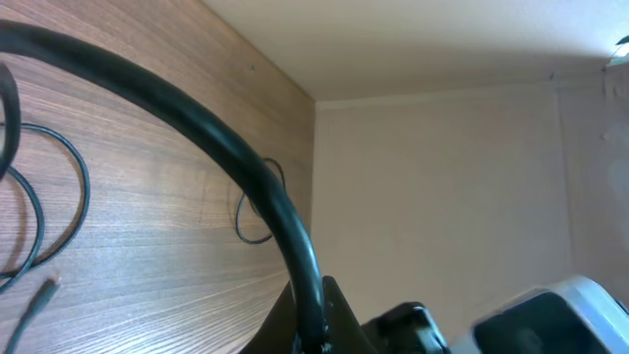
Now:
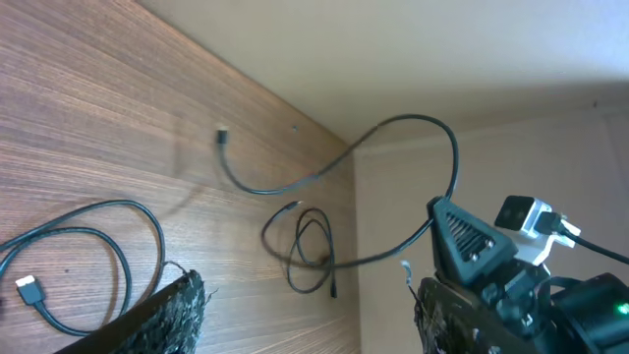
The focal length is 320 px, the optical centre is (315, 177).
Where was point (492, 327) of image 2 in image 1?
on the gripper
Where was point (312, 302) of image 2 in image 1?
[260, 253]
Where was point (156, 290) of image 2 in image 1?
[78, 233]
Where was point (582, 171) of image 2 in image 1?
[530, 141]
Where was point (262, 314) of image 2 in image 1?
[206, 262]
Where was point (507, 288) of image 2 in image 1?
moved
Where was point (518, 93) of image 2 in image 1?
[484, 56]
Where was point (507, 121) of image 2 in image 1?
[470, 85]
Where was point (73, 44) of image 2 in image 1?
out of view
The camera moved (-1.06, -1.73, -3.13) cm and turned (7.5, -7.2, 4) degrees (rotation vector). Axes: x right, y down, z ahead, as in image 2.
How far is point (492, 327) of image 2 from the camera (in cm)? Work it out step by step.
Match in image 1: it moves with the camera, so can't triangulate
Depth ≈ 6.4 cm
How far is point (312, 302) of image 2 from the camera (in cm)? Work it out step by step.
Match in image 1: (260, 253)
Lens distortion: small
Without the rotation = (260, 253) rotated by (-7.5, 7.2, -4) degrees = (306, 300)
Shift in x = 306 - 312 = -6 px, too small to triangulate
Depth ≈ 72.4 cm
